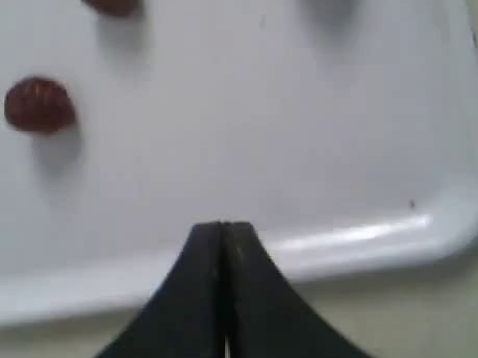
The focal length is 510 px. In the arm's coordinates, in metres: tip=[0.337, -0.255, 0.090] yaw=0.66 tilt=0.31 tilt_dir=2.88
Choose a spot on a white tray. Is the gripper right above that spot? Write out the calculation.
White tray: pixel (294, 103)
Where the gripper would land: (265, 169)
Gap right in the picture ~ 0.013 m
Gap up in the picture ~ 0.029 m
Picture right, in the arm's axes = (cos(yaw), sin(yaw)) = (cos(0.66), sin(0.66)) = (0.790, 0.613)
Picture up, in the arm's axes = (-sin(yaw), cos(yaw)) = (-0.613, 0.790)
Move = gap right * picture right + gap up * picture up = 0.013 * (0.790, 0.613) + 0.029 * (-0.613, 0.790) = (-0.008, 0.031) m
New position = tip + move = (0.337, -0.255) + (-0.008, 0.031) = (0.329, -0.224) m
Distance to move = sqrt((-0.008)**2 + 0.031**2) = 0.032 m
Lined up (within 0.02 m)? 0.032 >= 0.02, so no
